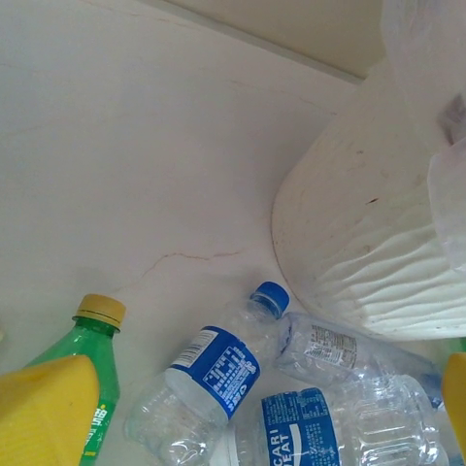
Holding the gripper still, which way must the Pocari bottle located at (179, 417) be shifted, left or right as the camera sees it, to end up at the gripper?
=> right
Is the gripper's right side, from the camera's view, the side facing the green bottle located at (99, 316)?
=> no
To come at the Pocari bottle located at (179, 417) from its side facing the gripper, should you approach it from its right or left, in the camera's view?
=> right
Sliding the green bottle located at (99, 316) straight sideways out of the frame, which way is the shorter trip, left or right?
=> left
